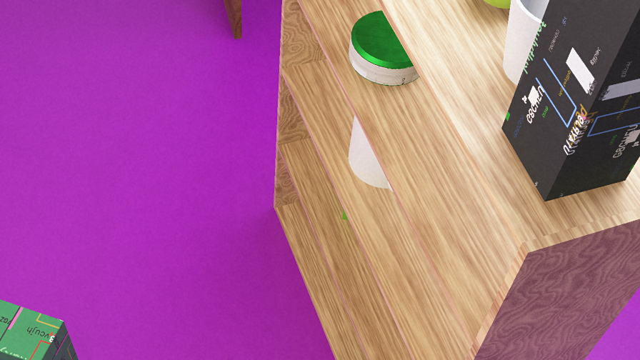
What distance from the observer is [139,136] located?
1.467m

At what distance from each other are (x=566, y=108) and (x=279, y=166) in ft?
2.518

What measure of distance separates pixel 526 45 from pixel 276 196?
760 mm

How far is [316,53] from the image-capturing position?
1.126 meters

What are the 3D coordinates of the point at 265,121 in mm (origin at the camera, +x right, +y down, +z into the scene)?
(-96, -102, 1504)

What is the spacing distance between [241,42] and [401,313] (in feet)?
2.718

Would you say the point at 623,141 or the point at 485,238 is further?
the point at 485,238

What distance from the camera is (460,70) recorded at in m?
0.697

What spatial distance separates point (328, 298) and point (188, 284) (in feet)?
0.701

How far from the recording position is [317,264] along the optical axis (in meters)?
1.332

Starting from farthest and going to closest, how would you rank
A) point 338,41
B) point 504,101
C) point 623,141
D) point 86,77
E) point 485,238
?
point 86,77, point 338,41, point 485,238, point 504,101, point 623,141

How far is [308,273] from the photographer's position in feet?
4.337

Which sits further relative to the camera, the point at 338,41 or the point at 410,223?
the point at 338,41

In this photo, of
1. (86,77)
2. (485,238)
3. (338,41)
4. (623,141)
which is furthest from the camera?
(86,77)

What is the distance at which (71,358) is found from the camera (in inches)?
43.41

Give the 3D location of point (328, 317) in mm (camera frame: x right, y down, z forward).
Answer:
(12, 205, 1280)

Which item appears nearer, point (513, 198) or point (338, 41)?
point (513, 198)

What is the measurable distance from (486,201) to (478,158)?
0.186 m

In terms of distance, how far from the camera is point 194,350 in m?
1.244

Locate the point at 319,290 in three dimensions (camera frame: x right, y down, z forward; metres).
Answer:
(-0.001, 0.168, 1.306)

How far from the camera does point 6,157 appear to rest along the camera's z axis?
1422 millimetres

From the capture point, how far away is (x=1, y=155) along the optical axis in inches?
56.05

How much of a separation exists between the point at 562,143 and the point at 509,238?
0.231 metres
